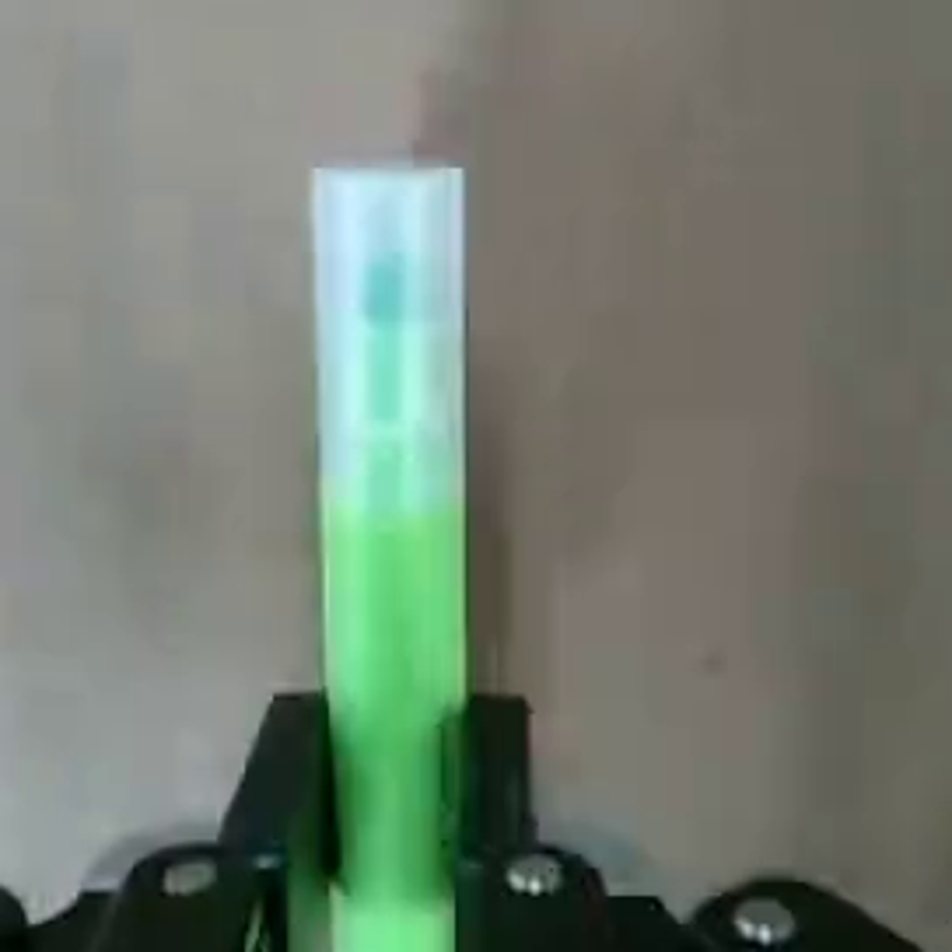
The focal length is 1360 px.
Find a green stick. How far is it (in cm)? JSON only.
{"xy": [390, 523], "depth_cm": 14.7}
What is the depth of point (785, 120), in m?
0.187
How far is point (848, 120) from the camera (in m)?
0.187
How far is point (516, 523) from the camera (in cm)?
19.6
